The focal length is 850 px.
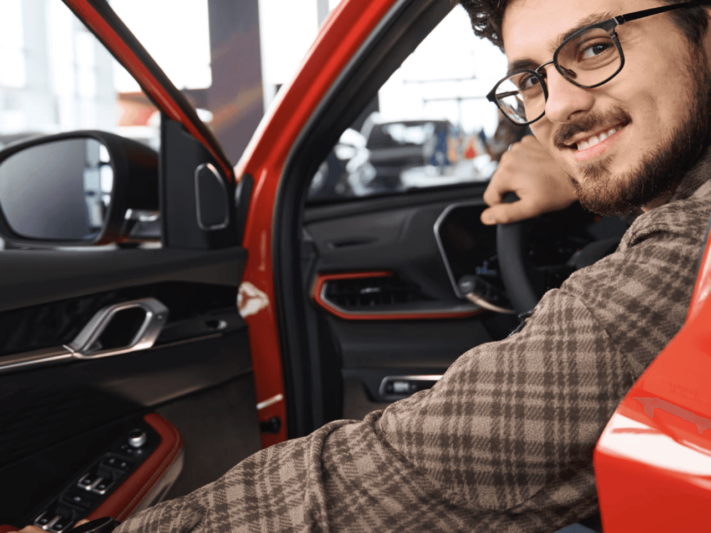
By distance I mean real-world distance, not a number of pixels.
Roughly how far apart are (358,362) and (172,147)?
623 mm

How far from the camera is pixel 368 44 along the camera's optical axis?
120 cm

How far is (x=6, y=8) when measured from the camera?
16605 mm

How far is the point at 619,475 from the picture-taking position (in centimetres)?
65

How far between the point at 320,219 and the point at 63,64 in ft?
64.9

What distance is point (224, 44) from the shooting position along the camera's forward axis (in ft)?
24.1

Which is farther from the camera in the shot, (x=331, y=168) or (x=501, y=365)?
(x=331, y=168)

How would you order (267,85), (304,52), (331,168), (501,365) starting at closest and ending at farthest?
(501,365), (304,52), (331,168), (267,85)

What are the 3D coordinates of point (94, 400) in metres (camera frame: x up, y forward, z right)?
(-0.18, 1.14, -0.36)

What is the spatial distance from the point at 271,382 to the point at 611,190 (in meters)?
0.67

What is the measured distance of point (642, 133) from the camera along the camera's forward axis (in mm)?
971

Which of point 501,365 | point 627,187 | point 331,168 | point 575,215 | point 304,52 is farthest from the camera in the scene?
point 331,168

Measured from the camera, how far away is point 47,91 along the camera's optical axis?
61.5 ft

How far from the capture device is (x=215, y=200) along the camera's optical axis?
1.35 metres

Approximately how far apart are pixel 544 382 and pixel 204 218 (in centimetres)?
72

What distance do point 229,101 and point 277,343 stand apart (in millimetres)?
6238

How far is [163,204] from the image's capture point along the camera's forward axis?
52.6 inches

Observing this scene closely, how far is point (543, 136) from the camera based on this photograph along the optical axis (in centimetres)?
110

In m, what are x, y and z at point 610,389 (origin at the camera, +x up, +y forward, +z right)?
(-0.10, 0.76, 0.21)

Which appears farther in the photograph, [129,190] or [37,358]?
[129,190]

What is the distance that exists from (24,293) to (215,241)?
37 centimetres

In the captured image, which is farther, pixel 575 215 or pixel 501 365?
pixel 575 215

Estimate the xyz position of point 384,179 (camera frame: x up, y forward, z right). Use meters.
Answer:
(0.97, 9.40, 0.30)
